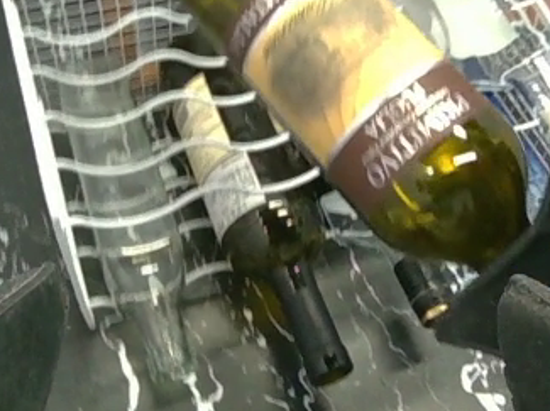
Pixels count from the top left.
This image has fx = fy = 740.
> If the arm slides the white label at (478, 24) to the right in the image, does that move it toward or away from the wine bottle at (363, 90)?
away from
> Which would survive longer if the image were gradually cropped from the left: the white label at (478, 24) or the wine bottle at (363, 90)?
the white label
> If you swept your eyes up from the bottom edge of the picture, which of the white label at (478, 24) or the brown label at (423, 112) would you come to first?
the brown label
